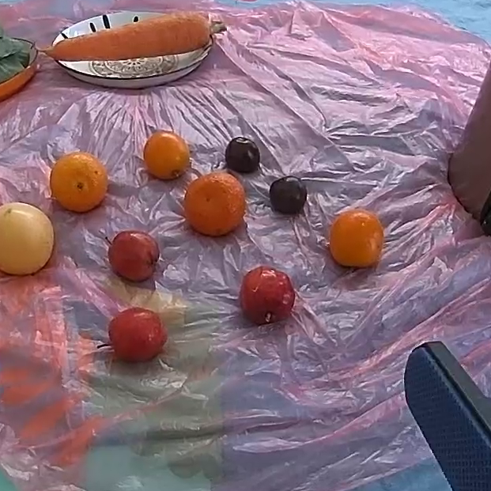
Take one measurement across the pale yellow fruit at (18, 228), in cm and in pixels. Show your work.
Physical span: about 4.9 cm
Edges: (18, 202), (18, 274)
Apparent span = 274 - 202 = 72 px
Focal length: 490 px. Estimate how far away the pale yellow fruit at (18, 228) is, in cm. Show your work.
Depth = focal length * physical span / apparent span = 490 * 4.9 / 72 = 33.3 cm
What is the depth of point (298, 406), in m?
0.243
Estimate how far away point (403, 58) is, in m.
0.540
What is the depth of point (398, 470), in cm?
21.1
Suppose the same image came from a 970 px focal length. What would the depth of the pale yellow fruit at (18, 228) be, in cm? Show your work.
Depth = focal length * physical span / apparent span = 970 * 4.9 / 72 = 66.0 cm
